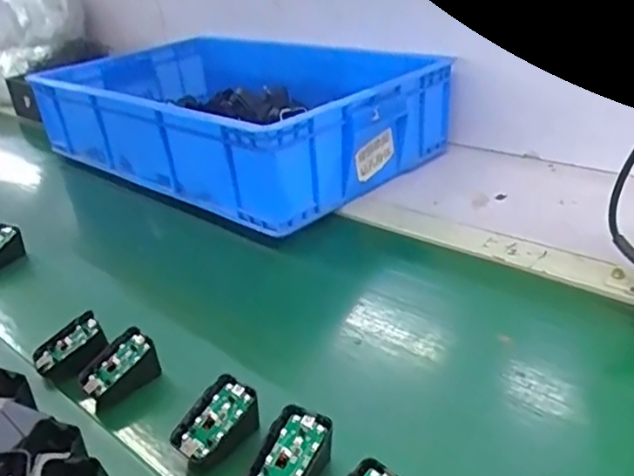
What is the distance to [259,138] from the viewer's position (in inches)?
27.42

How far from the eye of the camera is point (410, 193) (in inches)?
33.57

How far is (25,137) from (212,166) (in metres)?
0.955

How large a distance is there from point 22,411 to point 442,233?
0.474 m

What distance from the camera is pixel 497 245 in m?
0.694

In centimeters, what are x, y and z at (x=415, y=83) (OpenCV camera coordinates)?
(14.1, -22.1, 86.8)

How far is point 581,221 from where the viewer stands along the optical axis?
73.2 cm

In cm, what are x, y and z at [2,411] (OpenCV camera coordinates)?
(-24.9, 13.7, 47.9)

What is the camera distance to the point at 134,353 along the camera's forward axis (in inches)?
21.66

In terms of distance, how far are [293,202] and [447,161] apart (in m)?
0.311

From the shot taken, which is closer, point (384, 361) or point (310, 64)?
point (384, 361)

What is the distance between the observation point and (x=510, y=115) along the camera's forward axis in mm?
980

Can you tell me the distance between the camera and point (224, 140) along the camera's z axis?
0.748 meters

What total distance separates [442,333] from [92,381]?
1.057 feet

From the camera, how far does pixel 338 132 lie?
0.770 meters

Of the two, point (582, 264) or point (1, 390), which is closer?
point (1, 390)

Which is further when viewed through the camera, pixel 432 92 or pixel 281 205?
pixel 432 92

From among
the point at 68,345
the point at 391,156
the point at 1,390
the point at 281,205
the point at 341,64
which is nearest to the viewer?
the point at 1,390

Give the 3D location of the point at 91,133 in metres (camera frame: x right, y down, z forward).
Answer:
(-0.380, -0.175, 1.019)

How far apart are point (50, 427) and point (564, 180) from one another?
0.685 m

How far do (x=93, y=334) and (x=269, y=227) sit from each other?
258 millimetres

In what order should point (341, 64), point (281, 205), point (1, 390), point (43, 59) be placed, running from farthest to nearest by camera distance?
point (43, 59)
point (341, 64)
point (281, 205)
point (1, 390)

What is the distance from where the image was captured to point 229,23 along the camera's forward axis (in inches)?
58.23
